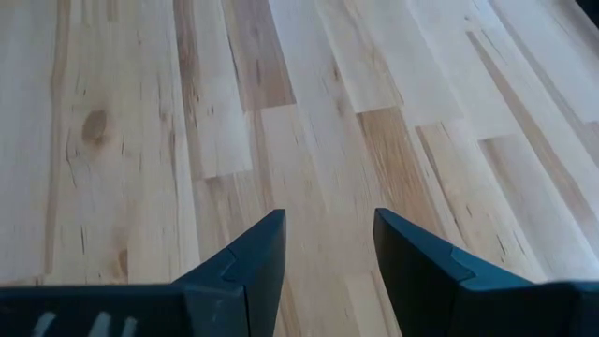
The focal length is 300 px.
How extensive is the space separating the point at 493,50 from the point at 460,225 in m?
0.180

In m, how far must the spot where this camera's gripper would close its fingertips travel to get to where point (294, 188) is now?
0.107

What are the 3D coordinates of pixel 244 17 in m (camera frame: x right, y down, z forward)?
(-0.053, -0.140, 0.278)

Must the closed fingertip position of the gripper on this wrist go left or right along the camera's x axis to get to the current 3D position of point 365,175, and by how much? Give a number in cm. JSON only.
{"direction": "right", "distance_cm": 3.6}

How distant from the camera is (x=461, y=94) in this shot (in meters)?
0.259

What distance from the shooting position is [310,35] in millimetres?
275

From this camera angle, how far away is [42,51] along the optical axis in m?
0.247

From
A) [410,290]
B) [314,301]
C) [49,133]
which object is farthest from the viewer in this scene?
[49,133]

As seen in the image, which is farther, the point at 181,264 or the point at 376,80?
the point at 376,80

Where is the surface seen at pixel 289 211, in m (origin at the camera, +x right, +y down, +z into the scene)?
(-0.009, 0.028, 0.208)

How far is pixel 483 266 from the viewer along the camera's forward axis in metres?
0.066

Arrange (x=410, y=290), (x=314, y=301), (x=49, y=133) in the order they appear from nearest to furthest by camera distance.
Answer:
(x=410, y=290) < (x=314, y=301) < (x=49, y=133)

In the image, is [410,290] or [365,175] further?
[365,175]

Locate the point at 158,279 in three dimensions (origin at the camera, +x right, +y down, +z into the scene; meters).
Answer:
(-0.088, 0.067, 0.185)

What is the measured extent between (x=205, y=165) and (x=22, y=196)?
0.119 metres

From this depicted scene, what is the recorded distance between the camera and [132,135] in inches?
8.77

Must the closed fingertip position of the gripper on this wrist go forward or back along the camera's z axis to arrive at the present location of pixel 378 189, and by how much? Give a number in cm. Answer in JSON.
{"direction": "forward", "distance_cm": 11.0}

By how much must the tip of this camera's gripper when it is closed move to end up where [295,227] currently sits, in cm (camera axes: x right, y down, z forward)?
(-1.5, 2.0, 9.5)

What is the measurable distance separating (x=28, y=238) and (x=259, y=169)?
0.496ft

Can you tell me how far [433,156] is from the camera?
23.3 cm

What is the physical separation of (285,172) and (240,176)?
0.033 m

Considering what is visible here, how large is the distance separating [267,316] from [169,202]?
153 mm

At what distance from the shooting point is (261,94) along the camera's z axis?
9.65 inches

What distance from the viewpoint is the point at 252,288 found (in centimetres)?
6.0

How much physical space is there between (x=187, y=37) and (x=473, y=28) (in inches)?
10.55

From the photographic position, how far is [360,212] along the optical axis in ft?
0.694

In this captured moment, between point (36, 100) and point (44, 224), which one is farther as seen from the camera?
point (36, 100)
